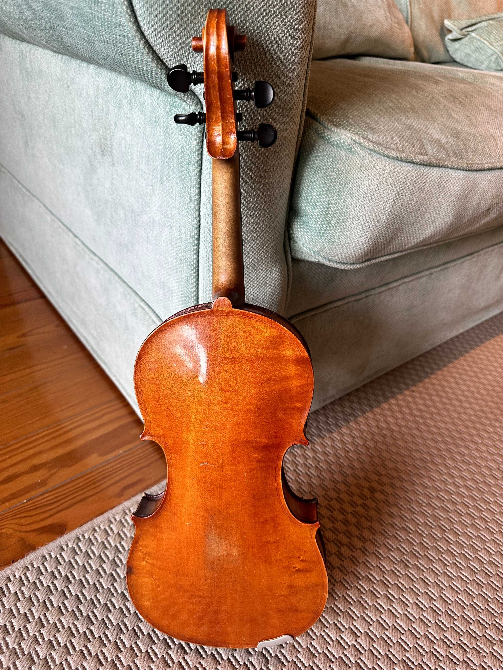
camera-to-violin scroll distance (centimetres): 68.2
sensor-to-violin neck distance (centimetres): 75.9
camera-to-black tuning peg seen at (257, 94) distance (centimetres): 68.5
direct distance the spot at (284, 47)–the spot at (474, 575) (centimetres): 80.2
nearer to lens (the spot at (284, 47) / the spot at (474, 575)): spot at (284, 47)
